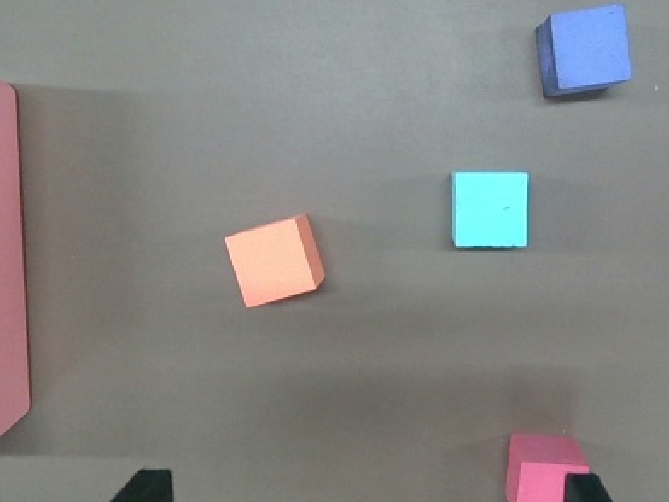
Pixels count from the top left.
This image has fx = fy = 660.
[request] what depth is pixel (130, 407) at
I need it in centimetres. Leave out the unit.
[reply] 64.2
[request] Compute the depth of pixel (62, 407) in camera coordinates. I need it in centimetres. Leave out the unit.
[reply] 65.0
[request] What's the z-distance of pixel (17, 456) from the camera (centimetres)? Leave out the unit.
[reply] 66.2
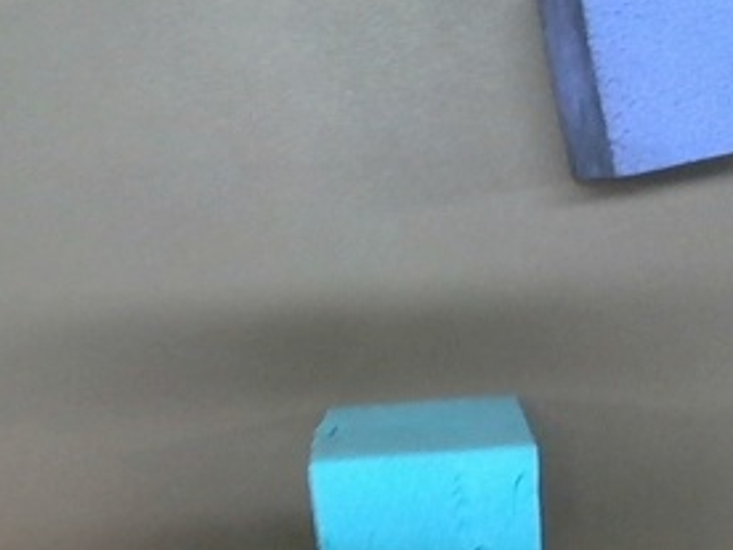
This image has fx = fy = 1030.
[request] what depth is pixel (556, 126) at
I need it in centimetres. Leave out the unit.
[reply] 31.3
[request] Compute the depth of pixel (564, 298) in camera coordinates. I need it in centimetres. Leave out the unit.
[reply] 31.8
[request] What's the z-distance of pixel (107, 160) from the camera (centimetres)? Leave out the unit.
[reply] 31.6
